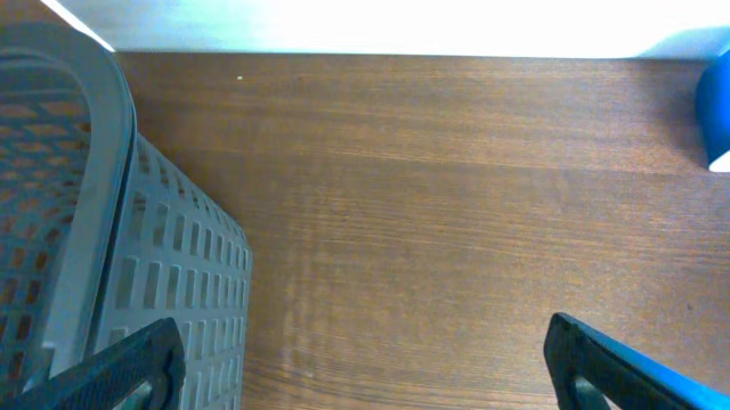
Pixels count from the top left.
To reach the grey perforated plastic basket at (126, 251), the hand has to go left.
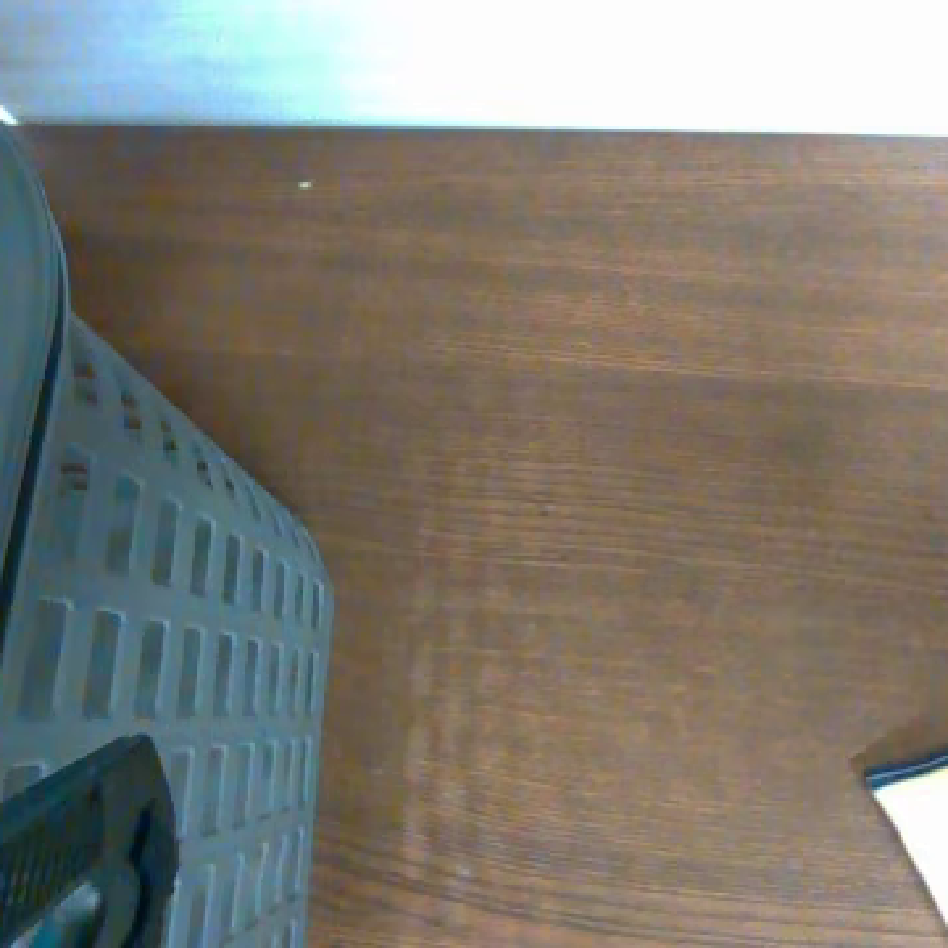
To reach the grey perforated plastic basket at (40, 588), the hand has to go left.
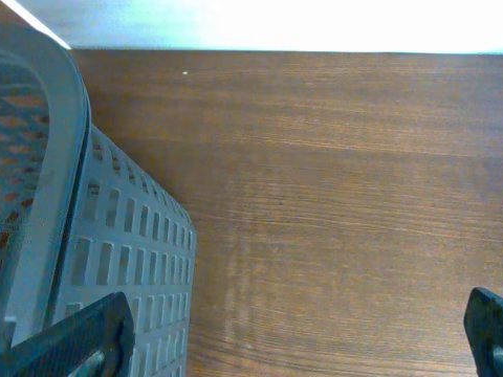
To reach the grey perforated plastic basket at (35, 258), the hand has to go left.
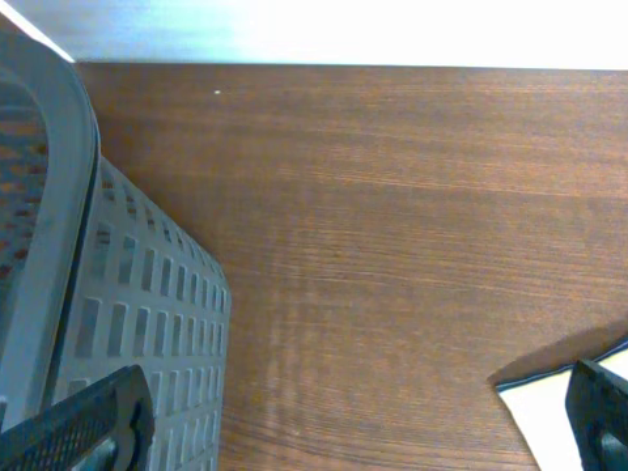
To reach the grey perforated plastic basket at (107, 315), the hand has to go left.
